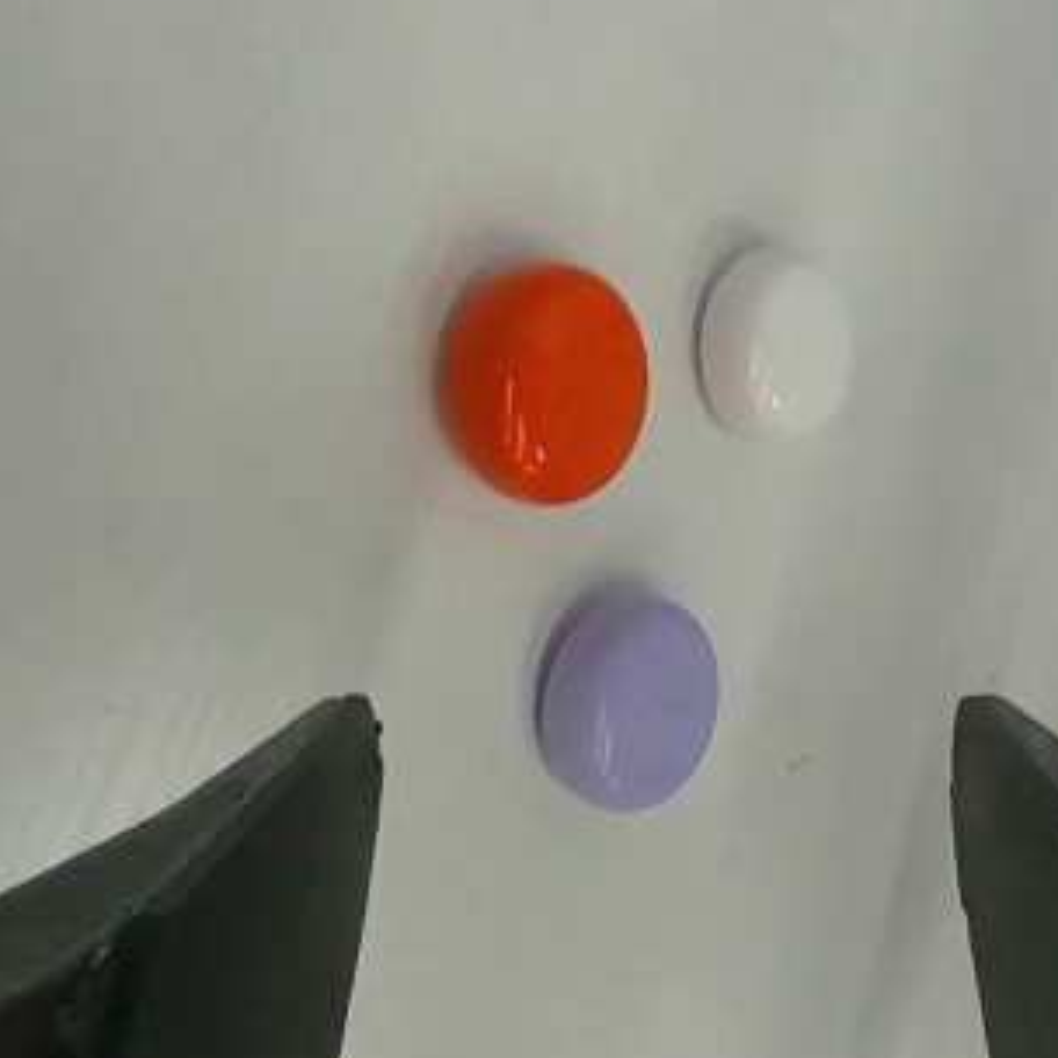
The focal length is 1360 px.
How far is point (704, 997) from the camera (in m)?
0.364
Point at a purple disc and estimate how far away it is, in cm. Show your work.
Position in the image: (635, 683)
Endpoints: (629, 593), (629, 809)
Apparent size = 809 − 593 = 216 px
True size ≈ 4.9 cm
Distance = focal length × true size / apparent size = 1360 × 4.9 / 216 = 30.9 cm
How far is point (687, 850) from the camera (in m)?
0.350
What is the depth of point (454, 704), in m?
0.280
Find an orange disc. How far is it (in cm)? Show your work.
Position in the image: (548, 346)
Endpoints: (544, 266), (544, 502)
Apparent size = 502 − 266 = 236 px
True size ≈ 4.6 cm
Distance = focal length × true size / apparent size = 1360 × 4.6 / 236 = 26.5 cm
